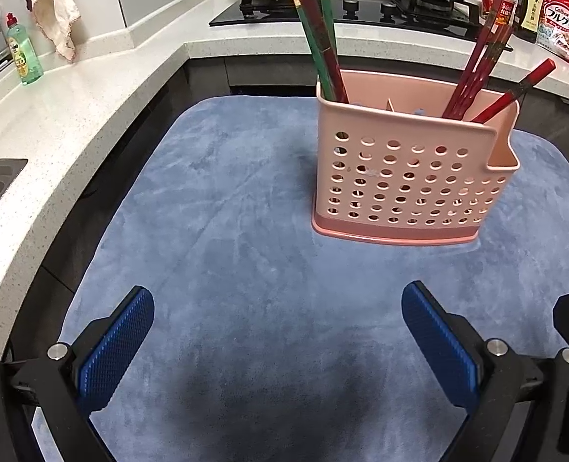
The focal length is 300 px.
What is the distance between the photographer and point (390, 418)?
19.7 centimetres

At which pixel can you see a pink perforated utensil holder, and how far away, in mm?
(413, 177), 223 mm

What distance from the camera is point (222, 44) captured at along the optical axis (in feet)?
1.711

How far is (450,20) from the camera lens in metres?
0.568

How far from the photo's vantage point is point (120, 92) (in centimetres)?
40.3

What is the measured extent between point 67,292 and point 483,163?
19.09 inches

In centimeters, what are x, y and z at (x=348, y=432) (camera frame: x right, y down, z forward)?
(5.0, 15.7, 19.3)

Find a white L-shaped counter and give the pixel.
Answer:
[77, 113]

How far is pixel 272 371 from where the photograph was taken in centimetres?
22.5

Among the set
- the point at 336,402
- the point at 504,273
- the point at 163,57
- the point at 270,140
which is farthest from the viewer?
the point at 163,57

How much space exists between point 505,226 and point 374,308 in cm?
20.0

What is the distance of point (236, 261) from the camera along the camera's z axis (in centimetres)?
28.6

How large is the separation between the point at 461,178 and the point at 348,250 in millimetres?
126

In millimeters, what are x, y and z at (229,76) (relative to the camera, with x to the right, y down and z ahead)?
(-119, -336, 594)

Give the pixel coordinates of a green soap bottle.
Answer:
(22,51)

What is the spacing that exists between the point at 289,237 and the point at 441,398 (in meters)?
0.210

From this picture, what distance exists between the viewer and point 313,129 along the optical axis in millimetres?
400

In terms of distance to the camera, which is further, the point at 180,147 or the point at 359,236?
the point at 180,147

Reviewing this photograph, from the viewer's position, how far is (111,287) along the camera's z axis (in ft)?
0.882

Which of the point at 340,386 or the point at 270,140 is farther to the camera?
the point at 270,140

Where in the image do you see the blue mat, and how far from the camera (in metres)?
[225, 231], 0.306 metres
